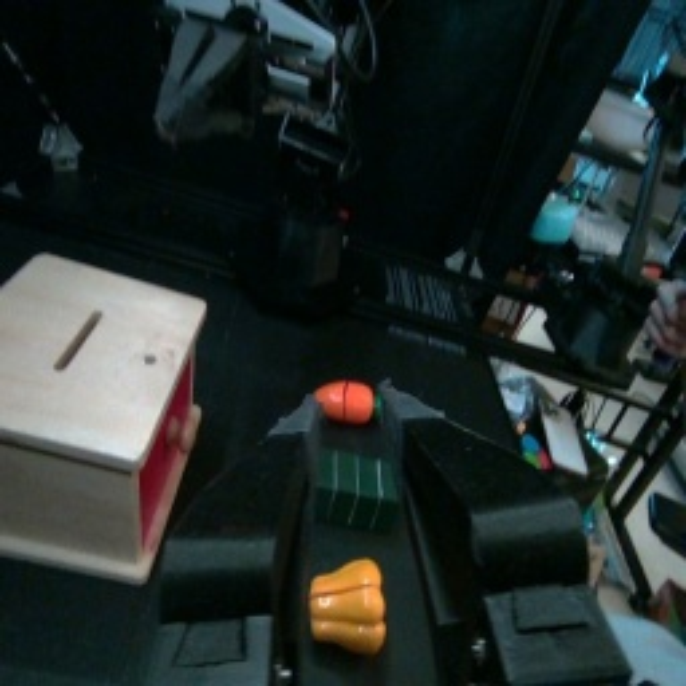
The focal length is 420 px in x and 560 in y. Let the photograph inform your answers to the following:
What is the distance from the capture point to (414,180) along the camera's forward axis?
0.722 meters

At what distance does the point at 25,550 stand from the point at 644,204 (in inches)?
29.76

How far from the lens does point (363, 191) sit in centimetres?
73.1

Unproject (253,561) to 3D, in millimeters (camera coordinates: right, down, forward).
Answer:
(-15, 27, 70)

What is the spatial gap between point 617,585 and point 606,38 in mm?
1231

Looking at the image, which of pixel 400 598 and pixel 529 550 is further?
pixel 400 598

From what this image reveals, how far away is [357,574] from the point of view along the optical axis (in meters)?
0.309

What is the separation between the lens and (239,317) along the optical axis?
54.3cm

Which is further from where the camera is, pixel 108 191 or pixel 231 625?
pixel 108 191

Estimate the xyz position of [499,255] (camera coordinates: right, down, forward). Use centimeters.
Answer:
(28.3, -12.5, 76.4)

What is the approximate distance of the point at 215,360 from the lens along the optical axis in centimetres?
48.3

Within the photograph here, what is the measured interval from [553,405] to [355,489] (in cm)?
68.4

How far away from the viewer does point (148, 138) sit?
0.690m

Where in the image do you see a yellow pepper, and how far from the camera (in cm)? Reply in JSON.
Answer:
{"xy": [347, 604], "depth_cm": 30.0}

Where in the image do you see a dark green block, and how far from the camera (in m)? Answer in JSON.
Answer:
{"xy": [357, 483], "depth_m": 0.374}

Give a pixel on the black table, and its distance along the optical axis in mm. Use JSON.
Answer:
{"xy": [242, 376], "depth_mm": 476}

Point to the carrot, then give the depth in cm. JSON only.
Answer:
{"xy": [344, 403], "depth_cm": 45.5}

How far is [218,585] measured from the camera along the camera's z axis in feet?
0.225

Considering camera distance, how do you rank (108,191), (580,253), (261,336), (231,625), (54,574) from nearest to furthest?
(231,625) < (54,574) < (261,336) < (108,191) < (580,253)

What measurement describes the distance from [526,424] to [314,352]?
52.6cm

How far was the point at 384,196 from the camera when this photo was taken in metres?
0.734
